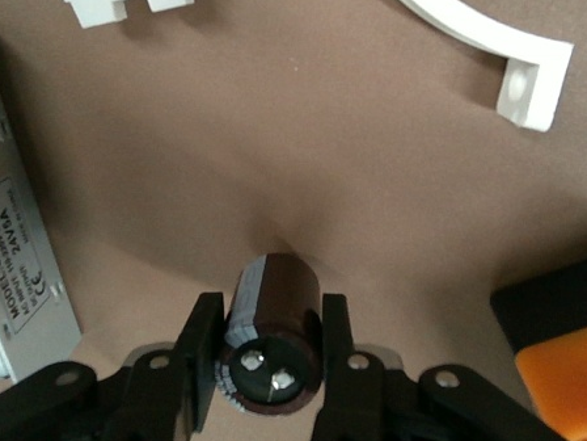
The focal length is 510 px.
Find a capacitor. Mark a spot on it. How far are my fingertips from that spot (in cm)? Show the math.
Where the fingertips would meet: pixel (271, 342), depth: about 16.4 cm
Capacitor: pixel (267, 370), depth: about 13.4 cm
Ahead = object depth - fingertip depth = 13.4 - 16.4 = -3.0 cm
Right of the fingertips: about 0.1 cm
Down from the fingertips: about -0.4 cm
Distance = sqrt(ahead^2 + right^2 + down^2) = sqrt((-3.0)^2 + 0.1^2 + (-0.4)^2) = 3.0 cm
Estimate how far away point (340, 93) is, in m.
0.164
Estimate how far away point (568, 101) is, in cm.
15.9
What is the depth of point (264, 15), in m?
0.157
